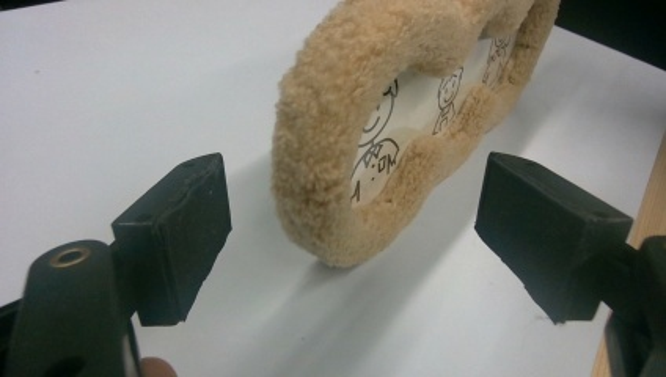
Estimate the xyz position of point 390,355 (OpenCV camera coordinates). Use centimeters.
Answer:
(2.8, 8.2, 16.7)

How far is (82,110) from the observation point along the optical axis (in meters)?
0.241

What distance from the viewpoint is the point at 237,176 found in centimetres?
22.5

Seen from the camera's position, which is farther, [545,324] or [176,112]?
[176,112]

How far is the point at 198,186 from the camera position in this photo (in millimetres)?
83

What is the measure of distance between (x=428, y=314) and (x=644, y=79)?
47.8 cm

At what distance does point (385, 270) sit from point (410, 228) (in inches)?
1.45

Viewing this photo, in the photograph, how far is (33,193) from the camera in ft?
0.636

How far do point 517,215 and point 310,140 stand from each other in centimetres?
6.5

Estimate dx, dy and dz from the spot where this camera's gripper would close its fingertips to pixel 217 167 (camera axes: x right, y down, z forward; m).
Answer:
(-0.036, -0.001, -0.015)

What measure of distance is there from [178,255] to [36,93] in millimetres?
264

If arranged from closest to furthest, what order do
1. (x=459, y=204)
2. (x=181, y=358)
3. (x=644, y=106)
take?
(x=181, y=358)
(x=459, y=204)
(x=644, y=106)

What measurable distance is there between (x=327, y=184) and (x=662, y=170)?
1.153ft

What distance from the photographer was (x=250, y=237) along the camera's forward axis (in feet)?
0.647

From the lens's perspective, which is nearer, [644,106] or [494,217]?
[494,217]

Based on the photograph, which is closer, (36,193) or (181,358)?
(181,358)

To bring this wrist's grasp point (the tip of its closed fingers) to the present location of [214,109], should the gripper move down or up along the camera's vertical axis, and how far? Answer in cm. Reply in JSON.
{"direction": "up", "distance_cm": 5.7}

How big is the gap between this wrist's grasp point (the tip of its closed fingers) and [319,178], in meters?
0.014

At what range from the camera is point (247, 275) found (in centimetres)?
18.3

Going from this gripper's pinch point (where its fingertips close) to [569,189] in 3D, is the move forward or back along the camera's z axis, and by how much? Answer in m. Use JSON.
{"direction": "back", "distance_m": 0.028}

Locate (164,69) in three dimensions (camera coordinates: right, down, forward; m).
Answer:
(-0.143, -0.100, 0.286)

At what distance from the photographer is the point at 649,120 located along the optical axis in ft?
1.204

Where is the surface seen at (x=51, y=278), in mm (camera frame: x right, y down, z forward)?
(-50, 16, 60)

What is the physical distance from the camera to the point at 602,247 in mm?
71

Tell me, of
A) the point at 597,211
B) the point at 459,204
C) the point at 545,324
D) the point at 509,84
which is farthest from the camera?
the point at 509,84

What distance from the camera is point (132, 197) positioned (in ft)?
0.662

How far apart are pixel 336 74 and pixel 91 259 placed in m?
0.082
